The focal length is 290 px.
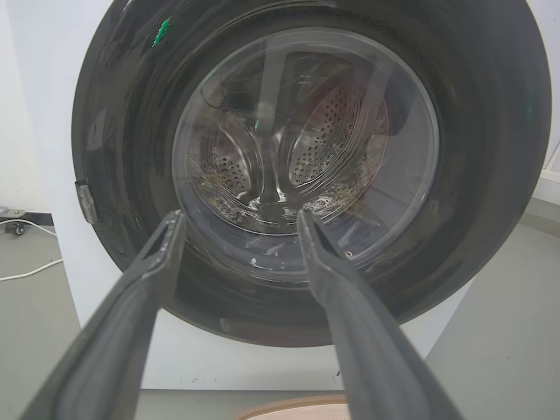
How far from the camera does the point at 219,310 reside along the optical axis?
1.310 ft

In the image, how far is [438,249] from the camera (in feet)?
1.27

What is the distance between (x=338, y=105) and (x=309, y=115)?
0.04m

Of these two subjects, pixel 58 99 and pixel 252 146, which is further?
pixel 252 146

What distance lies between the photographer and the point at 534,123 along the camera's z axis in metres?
0.29

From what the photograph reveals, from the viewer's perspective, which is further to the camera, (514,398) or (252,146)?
(514,398)

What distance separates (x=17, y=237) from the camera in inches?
37.14

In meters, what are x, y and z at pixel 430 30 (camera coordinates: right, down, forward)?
(0.137, -0.163, 0.265)

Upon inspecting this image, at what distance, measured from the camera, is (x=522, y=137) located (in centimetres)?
30.3

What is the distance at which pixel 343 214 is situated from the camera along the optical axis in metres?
0.44

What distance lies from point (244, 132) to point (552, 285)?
120.7 centimetres

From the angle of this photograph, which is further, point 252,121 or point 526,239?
point 526,239

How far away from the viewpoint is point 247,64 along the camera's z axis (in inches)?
11.63

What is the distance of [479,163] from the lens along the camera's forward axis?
12.99 inches

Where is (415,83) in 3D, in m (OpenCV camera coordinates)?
(0.140, -0.131, 0.304)

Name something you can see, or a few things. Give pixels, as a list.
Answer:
- basket (297, 412)

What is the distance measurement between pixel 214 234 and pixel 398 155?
0.26 metres

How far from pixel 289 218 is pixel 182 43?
0.27 m
